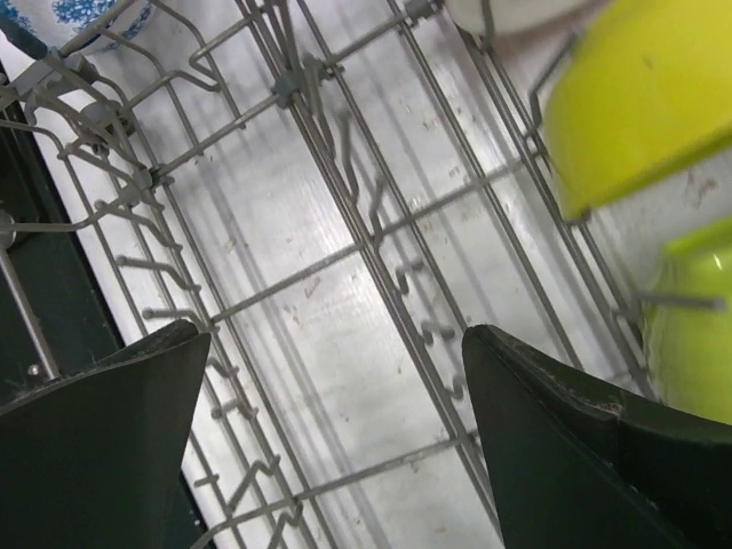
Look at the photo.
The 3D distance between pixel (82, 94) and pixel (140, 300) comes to 14.2 centimeters.
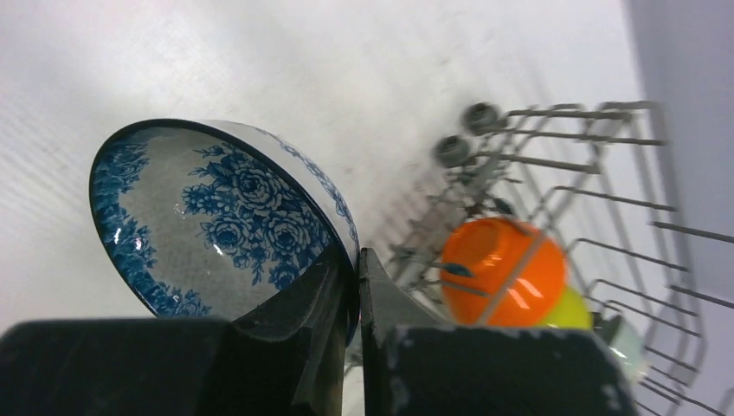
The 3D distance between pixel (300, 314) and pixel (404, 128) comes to 29.9 centimeters.
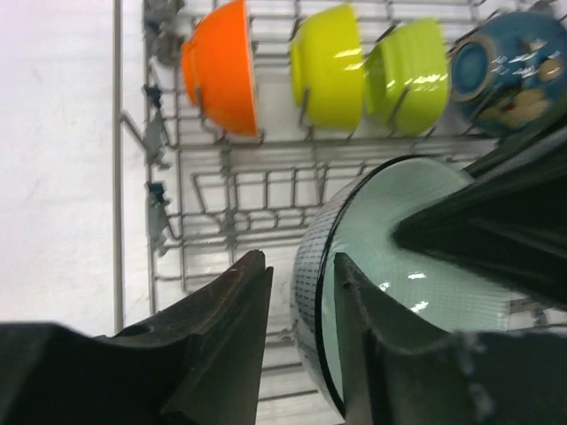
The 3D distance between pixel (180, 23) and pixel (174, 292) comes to 29.9 centimeters.
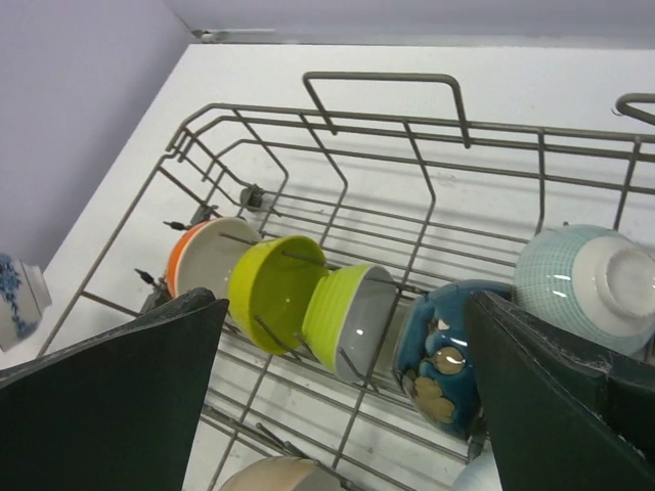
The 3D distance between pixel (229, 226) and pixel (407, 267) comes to 18.9 centimeters.
